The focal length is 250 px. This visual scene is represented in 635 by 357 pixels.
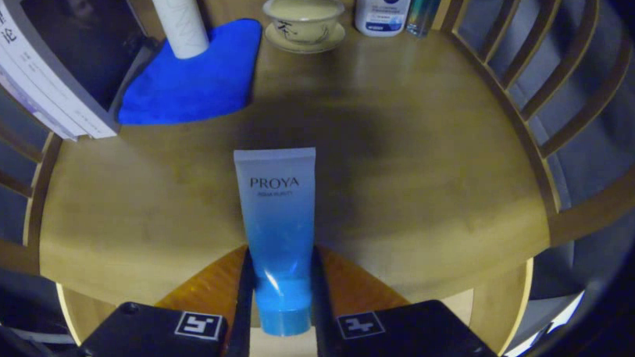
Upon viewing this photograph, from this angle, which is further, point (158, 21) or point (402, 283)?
point (158, 21)

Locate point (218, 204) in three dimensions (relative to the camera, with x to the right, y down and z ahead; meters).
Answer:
(-0.069, 0.022, 0.167)

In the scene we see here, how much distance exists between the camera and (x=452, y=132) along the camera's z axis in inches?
7.98

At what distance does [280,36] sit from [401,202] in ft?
0.699

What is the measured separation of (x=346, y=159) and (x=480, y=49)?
0.246 meters

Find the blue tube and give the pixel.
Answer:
[277,216]

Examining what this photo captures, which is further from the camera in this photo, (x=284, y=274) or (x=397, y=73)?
(x=397, y=73)

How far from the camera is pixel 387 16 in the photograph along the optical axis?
0.219 m

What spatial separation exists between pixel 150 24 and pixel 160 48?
45 mm

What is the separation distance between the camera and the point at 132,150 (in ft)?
0.586

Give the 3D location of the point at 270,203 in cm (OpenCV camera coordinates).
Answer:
(-2.2, 1.4, 11.7)

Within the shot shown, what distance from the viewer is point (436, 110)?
21.2 cm

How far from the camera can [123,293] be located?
13.0cm

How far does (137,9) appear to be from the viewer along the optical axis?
0.538ft

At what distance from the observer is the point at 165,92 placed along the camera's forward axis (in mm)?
181

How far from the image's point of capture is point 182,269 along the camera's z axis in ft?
0.478

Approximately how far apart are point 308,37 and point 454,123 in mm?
169
